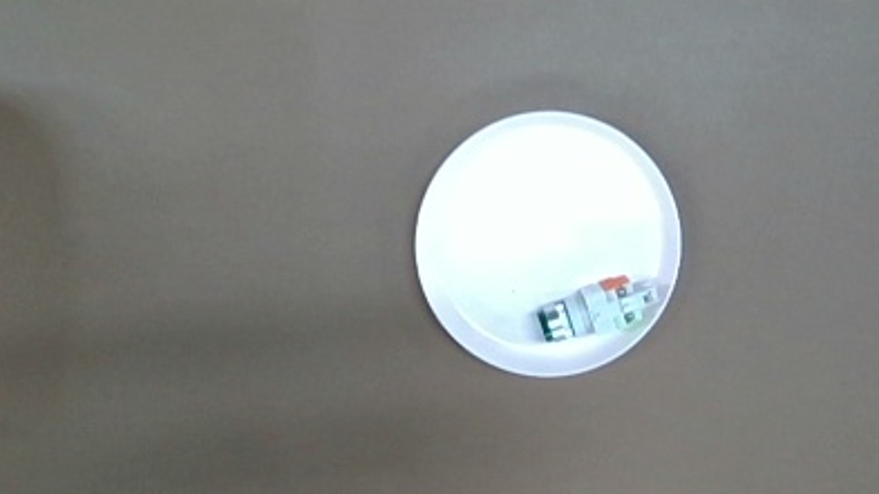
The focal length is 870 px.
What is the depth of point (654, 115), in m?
0.61
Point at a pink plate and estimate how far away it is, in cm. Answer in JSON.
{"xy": [488, 209], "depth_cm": 60.8}
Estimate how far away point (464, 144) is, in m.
0.59
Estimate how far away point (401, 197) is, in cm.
61.4
